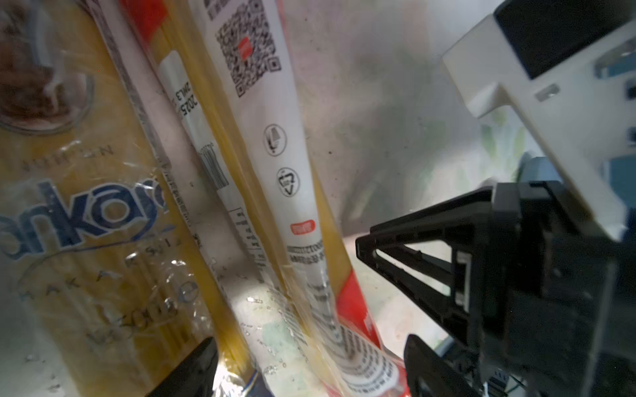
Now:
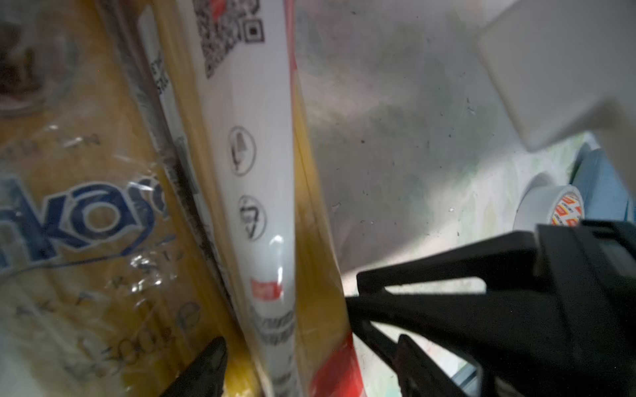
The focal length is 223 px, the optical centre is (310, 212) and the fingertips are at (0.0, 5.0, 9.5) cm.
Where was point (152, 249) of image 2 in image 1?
[156, 237]
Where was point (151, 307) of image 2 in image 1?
[157, 284]
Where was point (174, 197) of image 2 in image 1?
[171, 195]
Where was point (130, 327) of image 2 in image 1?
[140, 299]
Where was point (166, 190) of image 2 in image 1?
[165, 189]
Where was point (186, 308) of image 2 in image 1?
[186, 286]
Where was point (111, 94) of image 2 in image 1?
[120, 114]
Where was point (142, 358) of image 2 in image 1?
[150, 325]
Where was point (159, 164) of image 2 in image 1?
[159, 169]
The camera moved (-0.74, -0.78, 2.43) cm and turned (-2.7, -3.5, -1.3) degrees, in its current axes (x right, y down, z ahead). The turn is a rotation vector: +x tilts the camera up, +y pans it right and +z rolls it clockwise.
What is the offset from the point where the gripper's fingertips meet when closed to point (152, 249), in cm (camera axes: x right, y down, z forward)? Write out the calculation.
Match in image 1: (156, 237)
Lens distortion: small
Without the rotation = (156, 237) rotated by (2.7, 3.5, 1.3) degrees = (175, 222)
Parallax in y = 222 - 249 = -27 px
Pixels from centre = 222 - 212 = 10 px
Depth = (focal length * move down - pixels from centre * move ahead) / parallax = (223 * (-0.78) - 10 * 2.43) / (-27) = (-173.94 - 24.3) / (-27) = -198.24 / (-27) = 7.3 cm
Right of the camera = (x - centre x) * depth / focal length = (152 - 310) * 7.3 / 223 = -5.2 cm
Down from the camera = (y - centre y) * depth / focal length = (249 - 212) * 7.3 / 223 = 1.2 cm
From the fingertips = (right, down, depth) - fingertips = (-5.2, 1.2, 7.3) - (0.0, 5.0, 9.5) = (-5.2, -3.8, -2.2) cm
Is that point where the fingertips would close? no
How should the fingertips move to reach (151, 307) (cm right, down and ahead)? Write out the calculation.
Match in image 1: (157, 284)
Lens distortion: small
Without the rotation = (157, 284) rotated by (2.7, 3.5, 1.3) degrees = (177, 267)
Parallax in y = 267 - 307 = -40 px
Pixels from centre = 267 - 212 = 55 px
Depth = (focal length * move down - pixels from centre * move ahead) / parallax = (223 * (-0.78) - 55 * 2.43) / (-40) = (-173.94 - 133.65) / (-40) = -307.59 / (-40) = 7.7 cm
Right of the camera: about -5.5 cm
Down from the camera: about 3.1 cm
From the fingertips = (right, down, depth) - fingertips = (-5.5, 3.1, 7.7) - (0.0, 5.0, 9.5) = (-5.5, -1.9, -1.8) cm
Is that point where the fingertips would close? no
